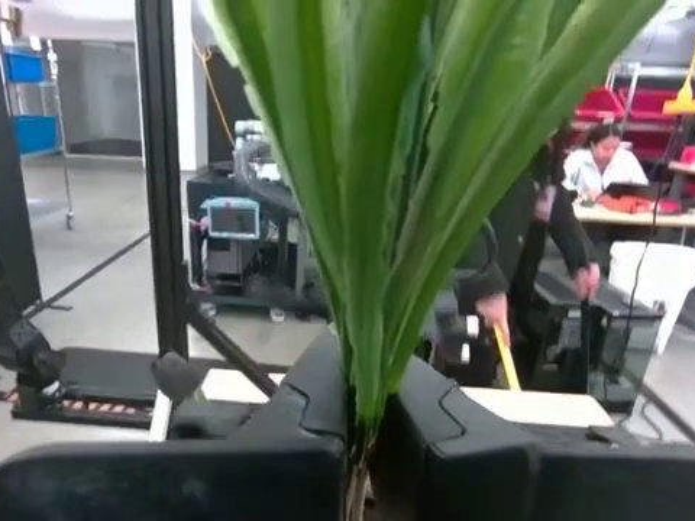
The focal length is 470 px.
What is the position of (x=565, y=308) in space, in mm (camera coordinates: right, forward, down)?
(989, 2216, 223)

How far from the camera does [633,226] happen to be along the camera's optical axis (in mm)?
3071

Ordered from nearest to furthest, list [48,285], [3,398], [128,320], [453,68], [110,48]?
[453,68] → [3,398] → [128,320] → [48,285] → [110,48]

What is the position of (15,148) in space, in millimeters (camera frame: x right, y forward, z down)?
(-1962, 2587, -663)

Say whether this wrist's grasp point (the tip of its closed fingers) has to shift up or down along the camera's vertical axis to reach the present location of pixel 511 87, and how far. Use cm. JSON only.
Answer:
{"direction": "up", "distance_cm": 4.3}

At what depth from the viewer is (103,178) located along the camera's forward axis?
4.969 metres

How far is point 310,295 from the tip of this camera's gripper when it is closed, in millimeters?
2990

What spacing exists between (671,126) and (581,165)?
145.4cm

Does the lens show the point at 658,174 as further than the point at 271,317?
Yes

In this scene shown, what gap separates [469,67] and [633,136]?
4.767 m

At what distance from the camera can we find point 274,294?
2.972 metres

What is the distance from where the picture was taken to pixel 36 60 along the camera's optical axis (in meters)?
3.629

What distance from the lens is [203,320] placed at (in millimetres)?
680

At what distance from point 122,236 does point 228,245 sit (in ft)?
6.272

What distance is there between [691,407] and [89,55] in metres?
5.317

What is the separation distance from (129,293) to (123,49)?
8.771ft

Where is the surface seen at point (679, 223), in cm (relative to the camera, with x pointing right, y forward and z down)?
(198.2, 295.1, -22.1)

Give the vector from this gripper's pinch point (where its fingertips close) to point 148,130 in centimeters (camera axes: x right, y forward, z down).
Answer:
(-25.5, 46.4, -18.4)

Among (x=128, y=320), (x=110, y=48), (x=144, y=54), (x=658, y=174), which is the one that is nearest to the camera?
(x=144, y=54)

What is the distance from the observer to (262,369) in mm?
721

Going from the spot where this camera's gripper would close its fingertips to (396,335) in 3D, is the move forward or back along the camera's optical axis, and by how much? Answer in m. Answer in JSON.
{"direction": "back", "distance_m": 0.034}

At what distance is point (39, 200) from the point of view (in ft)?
14.124

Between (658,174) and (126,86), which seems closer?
(658,174)

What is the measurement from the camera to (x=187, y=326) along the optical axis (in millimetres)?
691

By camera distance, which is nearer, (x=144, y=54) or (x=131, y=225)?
(x=144, y=54)

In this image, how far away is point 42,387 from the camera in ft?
2.382

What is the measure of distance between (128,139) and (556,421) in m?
4.856
